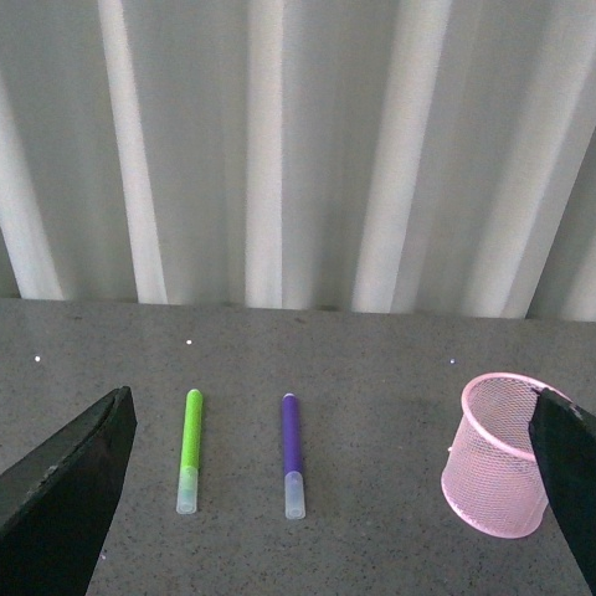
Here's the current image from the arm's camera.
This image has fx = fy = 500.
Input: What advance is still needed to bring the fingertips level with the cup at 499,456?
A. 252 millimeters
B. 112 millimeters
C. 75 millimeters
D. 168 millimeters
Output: D
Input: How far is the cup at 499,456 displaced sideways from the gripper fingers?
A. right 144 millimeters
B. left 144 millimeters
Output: A
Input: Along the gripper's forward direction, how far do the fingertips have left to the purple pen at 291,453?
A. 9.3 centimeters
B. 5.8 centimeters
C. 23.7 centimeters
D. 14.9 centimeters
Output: C
